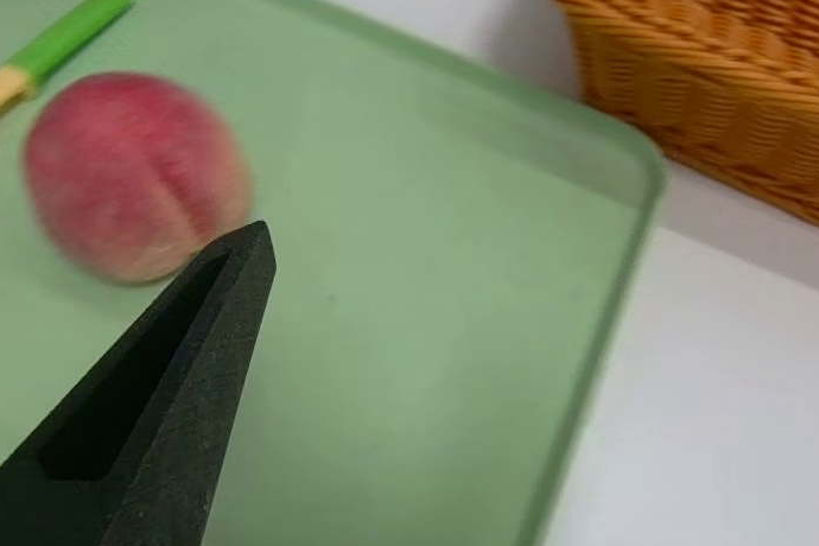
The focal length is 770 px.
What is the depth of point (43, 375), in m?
0.27
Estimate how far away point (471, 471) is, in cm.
27.4
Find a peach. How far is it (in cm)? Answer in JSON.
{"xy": [135, 172], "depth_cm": 24.5}
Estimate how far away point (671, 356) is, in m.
0.32
